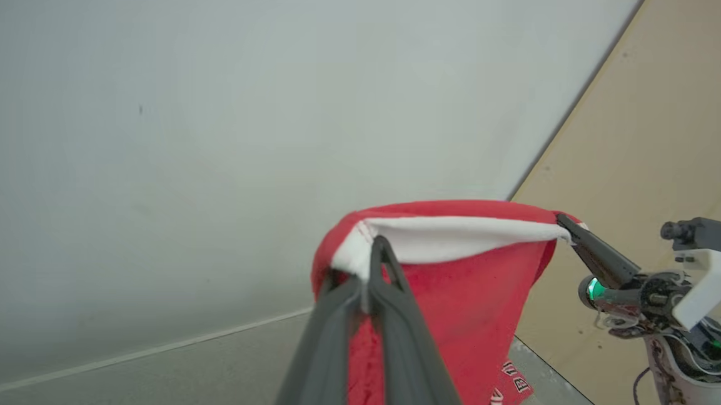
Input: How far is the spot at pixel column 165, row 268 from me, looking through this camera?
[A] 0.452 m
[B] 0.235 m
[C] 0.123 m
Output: A
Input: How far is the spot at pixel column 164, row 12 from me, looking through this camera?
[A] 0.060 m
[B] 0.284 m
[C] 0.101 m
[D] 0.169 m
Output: B
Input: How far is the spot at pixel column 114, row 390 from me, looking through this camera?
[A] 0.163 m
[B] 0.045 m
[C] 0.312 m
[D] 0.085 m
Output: C
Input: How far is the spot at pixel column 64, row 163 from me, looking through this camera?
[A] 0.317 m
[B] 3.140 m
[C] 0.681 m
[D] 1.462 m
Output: A
